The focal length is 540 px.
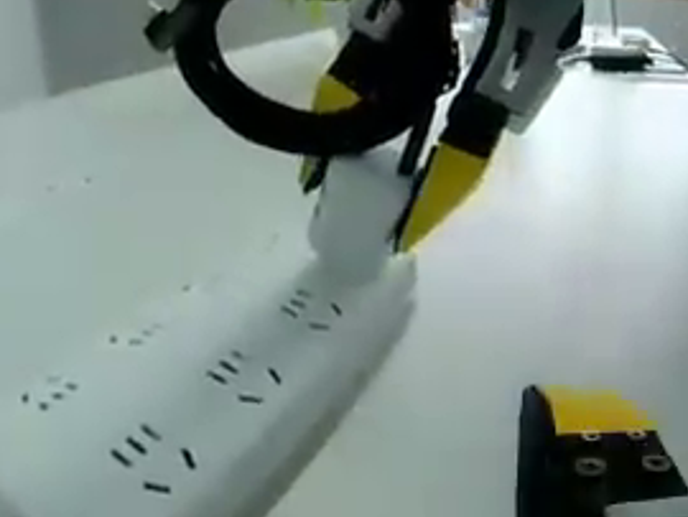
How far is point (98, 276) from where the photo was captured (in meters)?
0.299

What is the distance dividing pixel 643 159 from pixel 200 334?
0.410m

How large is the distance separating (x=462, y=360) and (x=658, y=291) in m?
0.123

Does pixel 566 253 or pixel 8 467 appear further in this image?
pixel 566 253

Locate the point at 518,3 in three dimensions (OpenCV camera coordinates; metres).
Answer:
(0.077, -0.098, 0.197)

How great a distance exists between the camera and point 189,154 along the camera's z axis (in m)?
0.514

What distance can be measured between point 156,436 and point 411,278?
146mm

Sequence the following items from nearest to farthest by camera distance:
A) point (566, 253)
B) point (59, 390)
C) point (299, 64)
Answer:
point (59, 390) < point (566, 253) < point (299, 64)

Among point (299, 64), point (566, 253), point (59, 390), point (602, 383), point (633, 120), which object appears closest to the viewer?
point (59, 390)

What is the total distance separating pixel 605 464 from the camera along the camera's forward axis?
0.278 ft

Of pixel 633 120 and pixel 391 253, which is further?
pixel 633 120

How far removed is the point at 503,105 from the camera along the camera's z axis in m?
0.203

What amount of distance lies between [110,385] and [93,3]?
3445 mm

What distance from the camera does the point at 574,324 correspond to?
24.3cm

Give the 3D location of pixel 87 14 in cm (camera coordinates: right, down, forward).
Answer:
(-159.0, -153.8, 288.3)

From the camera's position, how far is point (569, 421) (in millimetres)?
99

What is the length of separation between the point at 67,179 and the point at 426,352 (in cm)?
39.2

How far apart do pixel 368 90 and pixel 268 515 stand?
170 millimetres

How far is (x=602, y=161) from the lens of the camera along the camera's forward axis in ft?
1.405

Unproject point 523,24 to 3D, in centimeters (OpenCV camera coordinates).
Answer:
(7.8, -8.9, 19.8)

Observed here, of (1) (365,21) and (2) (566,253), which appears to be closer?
(1) (365,21)

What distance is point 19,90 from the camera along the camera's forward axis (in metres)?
2.629

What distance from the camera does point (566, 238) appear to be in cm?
31.8
